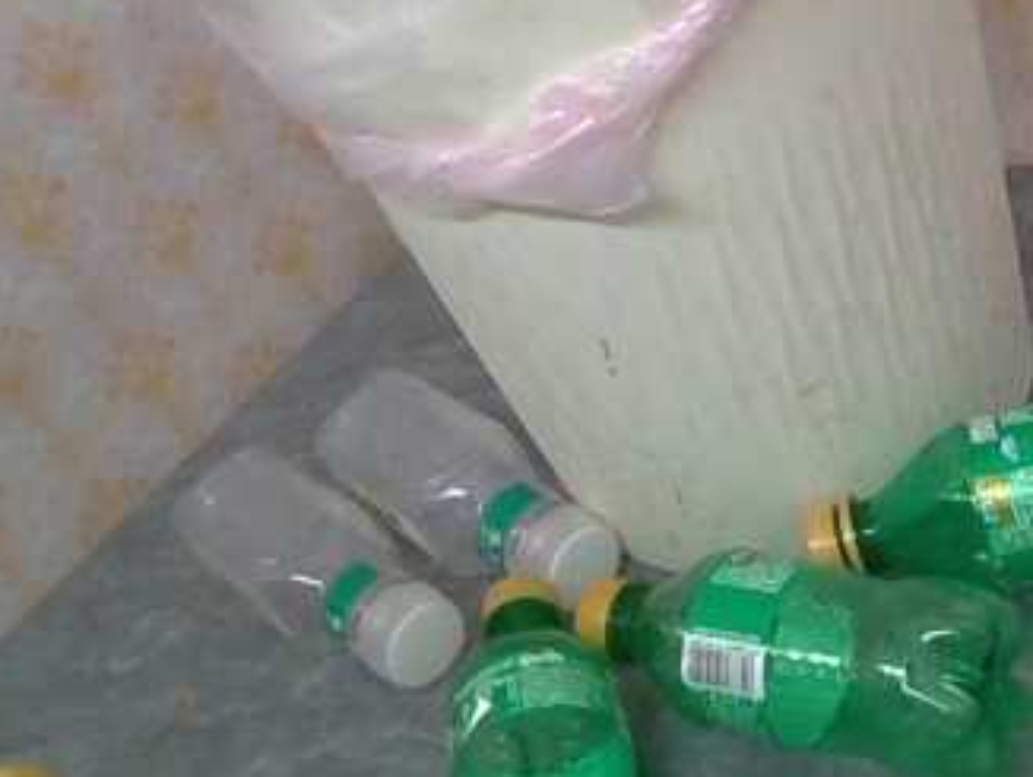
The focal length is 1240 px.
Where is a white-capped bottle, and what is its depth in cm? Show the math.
Position in the image: (445, 470)
Opposite edges: (426, 547), (515, 444)
Size in the image = √((515 − 426)² + (547 − 444)²) = 136 px
Actual size ≈ 5.9 cm
Depth = focal length × actual size / size in the image = 1240 × 5.9 / 136 = 53.8 cm
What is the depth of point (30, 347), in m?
0.752
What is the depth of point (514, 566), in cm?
50.4
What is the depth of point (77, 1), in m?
0.772
